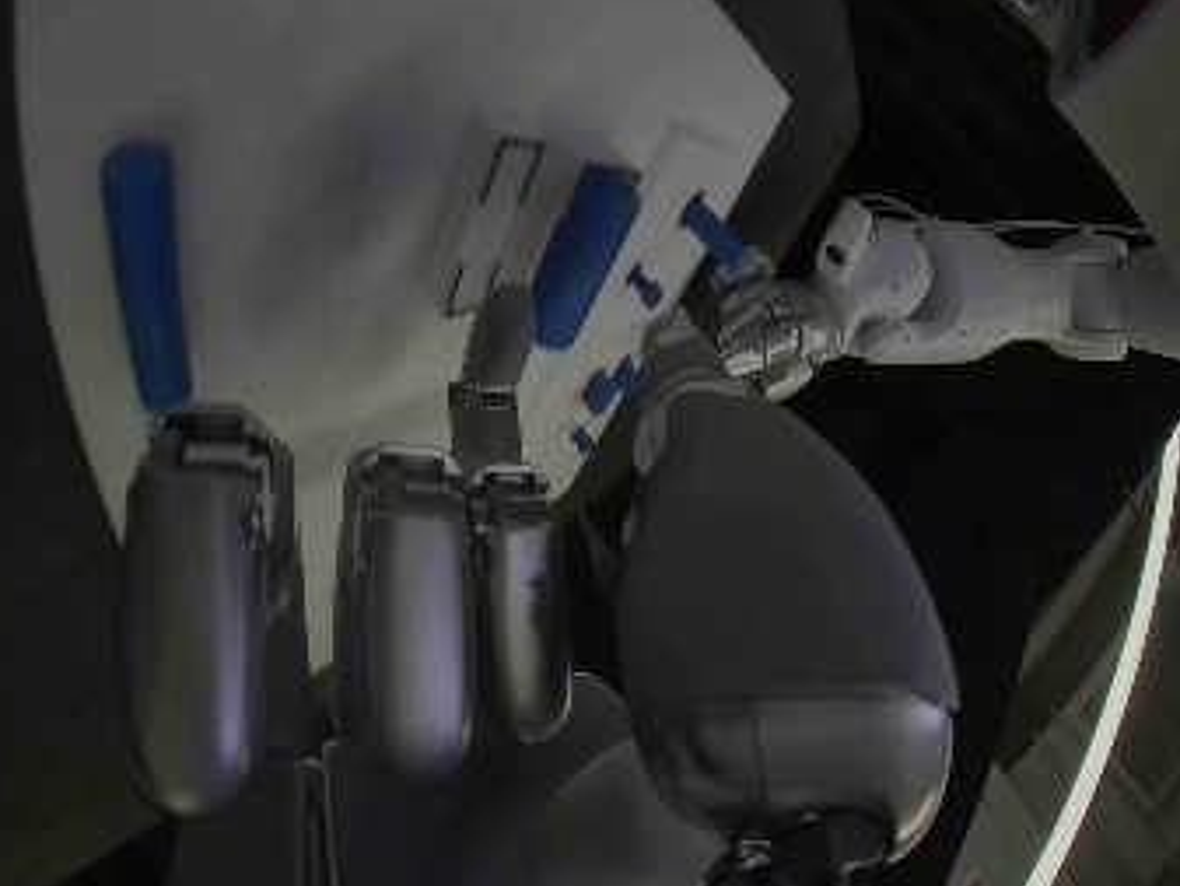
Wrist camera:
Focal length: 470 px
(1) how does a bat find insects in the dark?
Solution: Most insect-eating bats use echolocation, making calls and listening for the echoes.
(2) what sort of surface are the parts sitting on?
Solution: a pale, flat tabletop
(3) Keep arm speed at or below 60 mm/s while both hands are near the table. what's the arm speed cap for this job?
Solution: The arm speed cap is 60 mm/s.
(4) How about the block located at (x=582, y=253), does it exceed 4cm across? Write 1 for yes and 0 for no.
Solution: 0
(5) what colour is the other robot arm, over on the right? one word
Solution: White
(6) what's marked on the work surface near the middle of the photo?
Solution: black rectangular outline, partly broken
